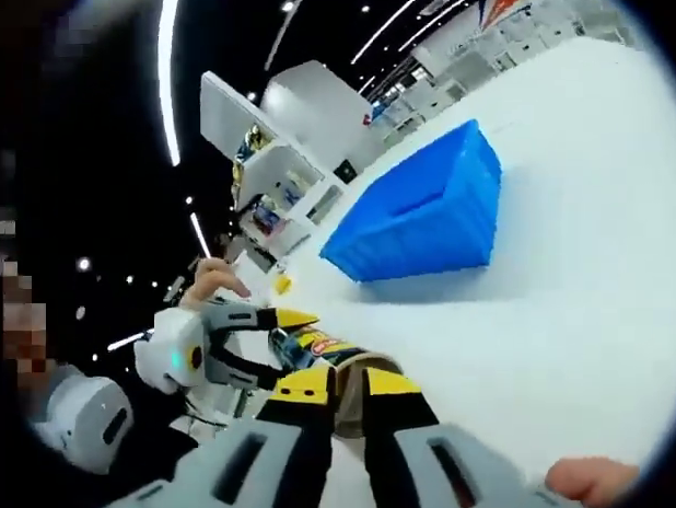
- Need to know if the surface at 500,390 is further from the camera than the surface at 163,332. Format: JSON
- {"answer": false}
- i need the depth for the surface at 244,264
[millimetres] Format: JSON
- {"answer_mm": 1191}
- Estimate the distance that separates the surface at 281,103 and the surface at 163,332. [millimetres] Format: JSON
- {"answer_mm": 3355}
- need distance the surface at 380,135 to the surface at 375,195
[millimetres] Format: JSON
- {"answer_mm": 2626}
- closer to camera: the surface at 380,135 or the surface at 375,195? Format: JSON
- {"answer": "surface at 375,195"}
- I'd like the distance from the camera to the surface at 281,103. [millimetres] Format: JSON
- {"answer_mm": 2653}
